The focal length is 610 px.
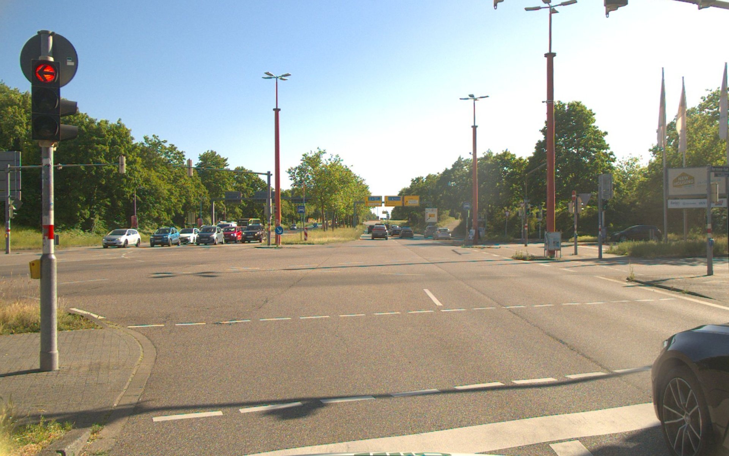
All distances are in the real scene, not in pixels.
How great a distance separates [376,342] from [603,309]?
5604 millimetres

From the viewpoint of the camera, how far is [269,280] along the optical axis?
17.4 m

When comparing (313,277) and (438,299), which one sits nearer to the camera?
(438,299)

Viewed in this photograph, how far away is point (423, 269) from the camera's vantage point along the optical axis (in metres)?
21.7

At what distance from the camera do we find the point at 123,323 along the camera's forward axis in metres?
10.1

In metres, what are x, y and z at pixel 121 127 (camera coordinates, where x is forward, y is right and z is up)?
(65.24, -26.51, 9.76)

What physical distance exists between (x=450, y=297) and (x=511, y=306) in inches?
71.2

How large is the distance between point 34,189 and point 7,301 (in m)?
58.2

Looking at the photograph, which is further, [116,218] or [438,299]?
[116,218]

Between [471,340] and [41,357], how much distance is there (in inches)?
219

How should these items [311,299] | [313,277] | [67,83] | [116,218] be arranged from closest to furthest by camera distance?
[67,83] → [311,299] → [313,277] → [116,218]

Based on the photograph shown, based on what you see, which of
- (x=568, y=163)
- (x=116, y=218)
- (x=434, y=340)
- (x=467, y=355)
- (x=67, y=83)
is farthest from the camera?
(x=116, y=218)

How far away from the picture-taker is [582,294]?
14.4m

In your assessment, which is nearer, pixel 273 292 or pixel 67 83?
pixel 67 83

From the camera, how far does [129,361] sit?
7.16 metres

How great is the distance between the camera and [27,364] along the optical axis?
6.91 m

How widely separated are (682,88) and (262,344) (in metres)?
36.7

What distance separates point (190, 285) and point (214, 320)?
582 cm

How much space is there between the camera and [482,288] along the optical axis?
1569 cm

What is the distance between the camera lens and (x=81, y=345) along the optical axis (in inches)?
319

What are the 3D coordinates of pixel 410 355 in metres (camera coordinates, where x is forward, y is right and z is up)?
(7.51, 0.49, -1.53)

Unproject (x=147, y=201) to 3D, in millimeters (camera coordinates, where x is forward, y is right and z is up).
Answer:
(74651, -27209, 2623)

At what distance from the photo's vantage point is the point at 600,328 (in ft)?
31.8
